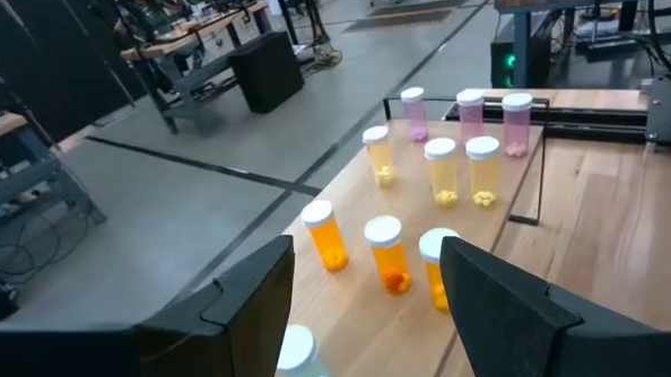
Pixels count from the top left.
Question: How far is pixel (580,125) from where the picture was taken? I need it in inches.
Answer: Around 23.4 in

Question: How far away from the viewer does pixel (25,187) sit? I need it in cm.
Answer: Around 228.0 cm

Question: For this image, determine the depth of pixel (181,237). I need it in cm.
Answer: Around 214.5 cm

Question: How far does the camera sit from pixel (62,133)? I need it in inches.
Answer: Around 154.3 in

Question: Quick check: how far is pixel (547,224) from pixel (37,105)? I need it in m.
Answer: Around 4.718 m

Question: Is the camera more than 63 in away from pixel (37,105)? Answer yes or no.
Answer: Yes

